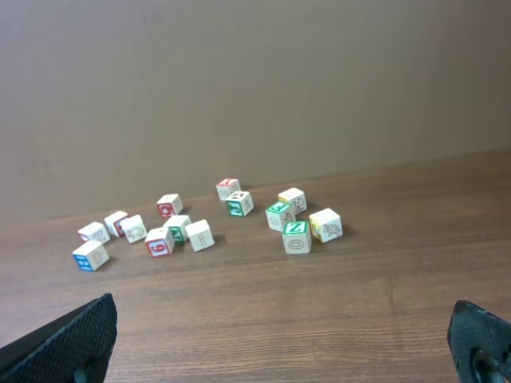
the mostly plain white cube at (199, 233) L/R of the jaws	Left.
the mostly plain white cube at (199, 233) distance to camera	47.7 cm.
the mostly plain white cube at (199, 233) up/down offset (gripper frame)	Down 18.1 cm.
